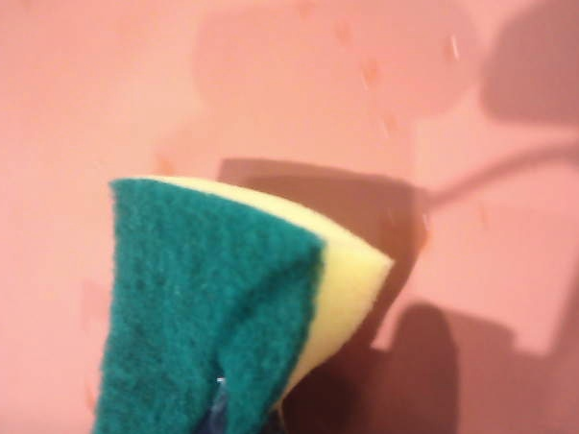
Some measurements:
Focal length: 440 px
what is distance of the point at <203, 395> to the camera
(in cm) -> About 9.3 centimetres from the camera.
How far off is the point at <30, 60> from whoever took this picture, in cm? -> Approximately 23.2 centimetres.
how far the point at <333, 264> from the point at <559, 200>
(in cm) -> ~5.3 centimetres
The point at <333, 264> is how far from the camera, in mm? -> 75 millimetres from the camera.
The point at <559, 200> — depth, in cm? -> About 9.2 centimetres from the camera.
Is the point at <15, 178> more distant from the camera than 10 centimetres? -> Yep.
